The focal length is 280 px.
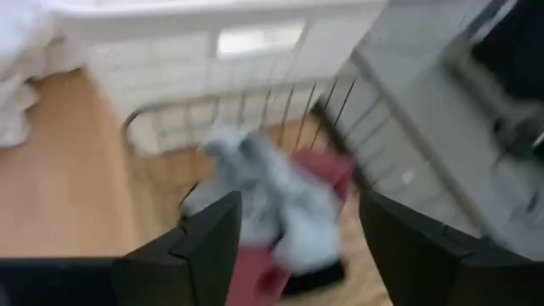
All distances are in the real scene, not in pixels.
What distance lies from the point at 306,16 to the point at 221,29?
3.05 inches

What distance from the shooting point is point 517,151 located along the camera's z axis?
1739 mm

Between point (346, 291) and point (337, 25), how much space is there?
29.9cm

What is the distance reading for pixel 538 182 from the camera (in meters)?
1.684

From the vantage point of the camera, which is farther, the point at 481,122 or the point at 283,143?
the point at 481,122

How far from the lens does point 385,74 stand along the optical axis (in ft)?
6.296

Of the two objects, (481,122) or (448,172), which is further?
(481,122)

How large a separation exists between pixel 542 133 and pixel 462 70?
2.083 ft

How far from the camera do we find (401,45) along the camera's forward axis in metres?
2.144

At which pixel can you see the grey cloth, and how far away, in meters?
(264,191), 0.253 meters

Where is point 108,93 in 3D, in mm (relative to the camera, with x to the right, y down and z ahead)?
(-141, -53, 234)

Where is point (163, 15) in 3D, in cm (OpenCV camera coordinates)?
(-7.4, -9.4, 18.4)

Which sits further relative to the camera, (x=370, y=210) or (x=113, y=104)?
(x=113, y=104)

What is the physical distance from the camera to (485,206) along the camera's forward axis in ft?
4.936

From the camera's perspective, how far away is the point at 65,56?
37.7cm

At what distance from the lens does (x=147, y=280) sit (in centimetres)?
4.3

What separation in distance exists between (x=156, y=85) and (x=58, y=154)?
198 millimetres

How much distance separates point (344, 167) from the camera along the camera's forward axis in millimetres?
327
